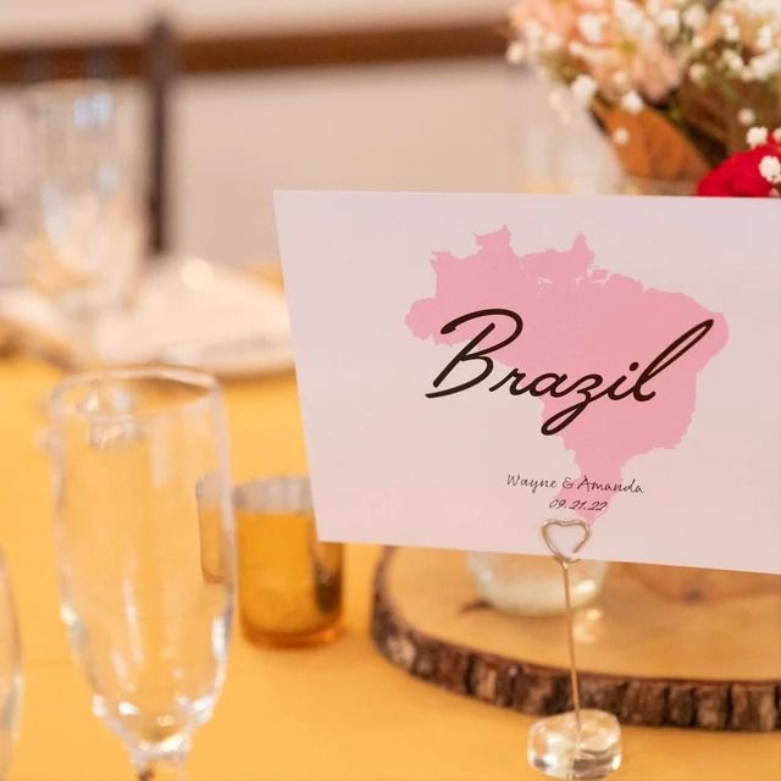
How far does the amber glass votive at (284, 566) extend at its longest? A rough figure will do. 7 centimetres
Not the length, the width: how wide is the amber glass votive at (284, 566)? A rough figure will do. 4 centimetres
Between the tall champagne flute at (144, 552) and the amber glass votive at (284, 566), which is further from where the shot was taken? the amber glass votive
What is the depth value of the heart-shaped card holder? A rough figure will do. 79 centimetres
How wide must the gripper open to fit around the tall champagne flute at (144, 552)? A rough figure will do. 6 centimetres
